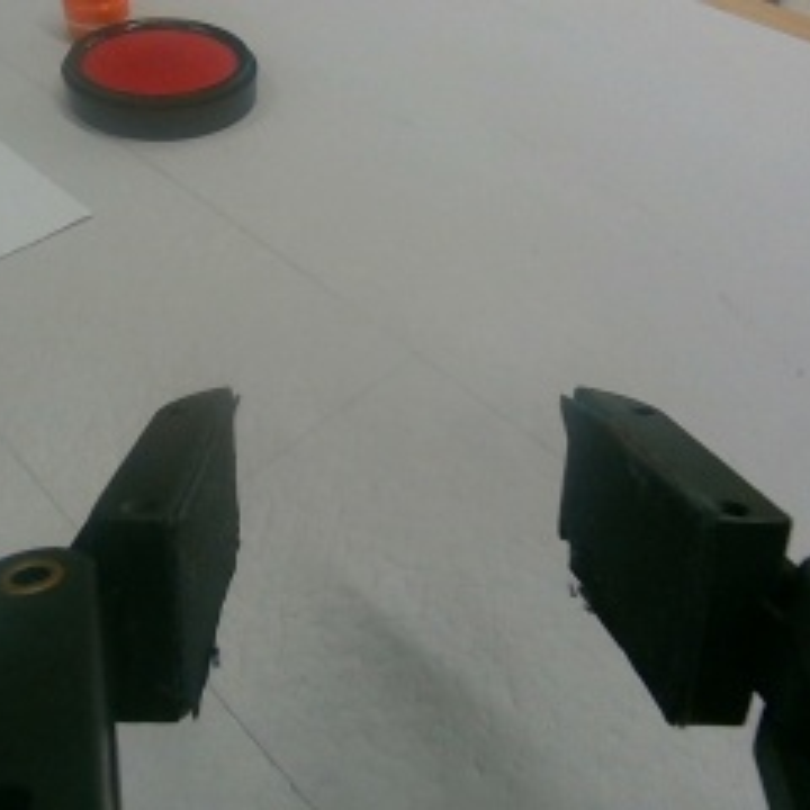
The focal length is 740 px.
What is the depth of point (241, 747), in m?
0.125
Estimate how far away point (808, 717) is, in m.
0.062
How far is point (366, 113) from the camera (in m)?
0.272
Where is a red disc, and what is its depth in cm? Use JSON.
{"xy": [156, 59], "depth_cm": 26.4}
